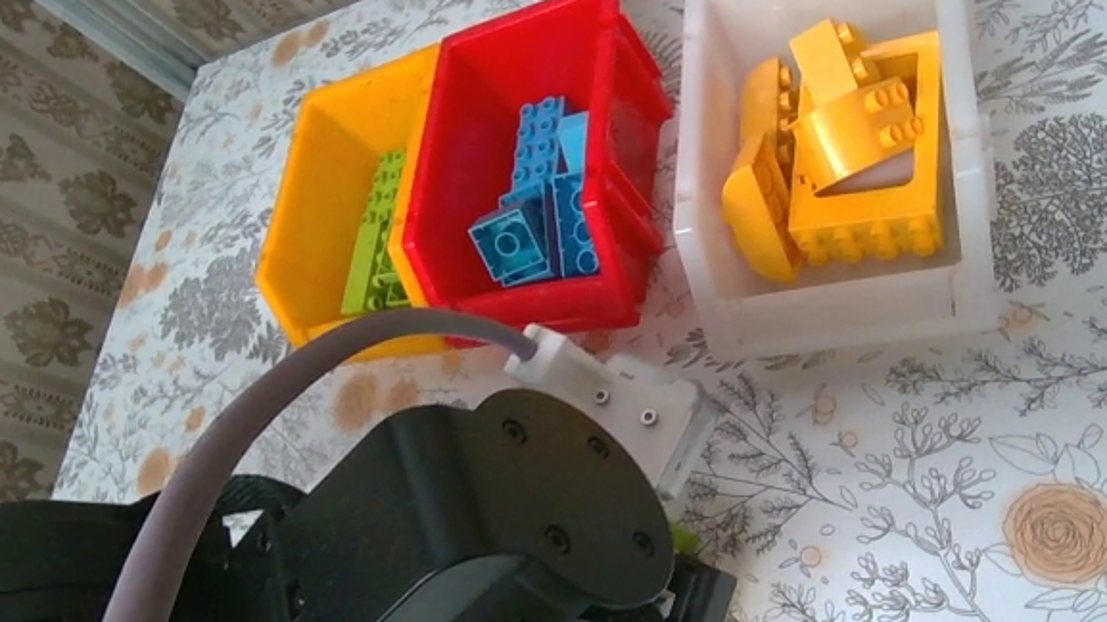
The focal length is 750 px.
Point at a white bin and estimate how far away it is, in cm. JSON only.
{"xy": [749, 6], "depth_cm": 35.9}
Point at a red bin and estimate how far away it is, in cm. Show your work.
Location: (568, 45)
Opposite edges: (422, 144), (656, 158)
Span in the image = sqrt((656 - 422)**2 + (158 - 144)**2) = 234 px
Actual span ~ 13.1 cm
Distance = focal length * actual span / span in the image = 750 * 13.1 / 234 = 42.0 cm
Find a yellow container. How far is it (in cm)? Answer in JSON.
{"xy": [369, 116], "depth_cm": 49.7}
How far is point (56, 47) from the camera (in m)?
0.718
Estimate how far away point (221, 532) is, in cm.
18.6
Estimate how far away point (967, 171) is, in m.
0.269
